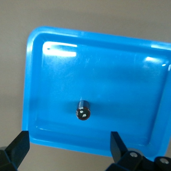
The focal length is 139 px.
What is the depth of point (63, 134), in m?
0.345
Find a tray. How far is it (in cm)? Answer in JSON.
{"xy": [123, 89], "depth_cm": 32.0}
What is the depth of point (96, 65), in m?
0.313
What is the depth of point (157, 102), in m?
0.320
